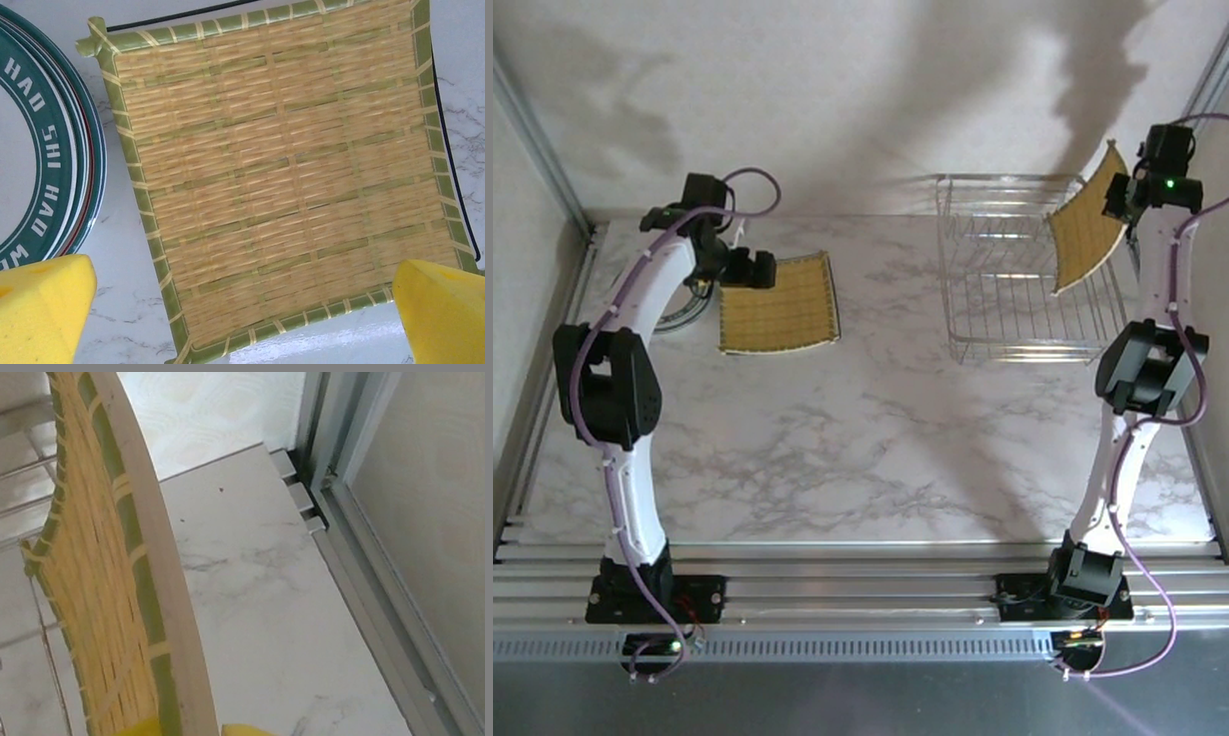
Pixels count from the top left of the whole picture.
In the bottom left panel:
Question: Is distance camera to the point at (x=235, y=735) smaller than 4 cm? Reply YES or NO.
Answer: NO

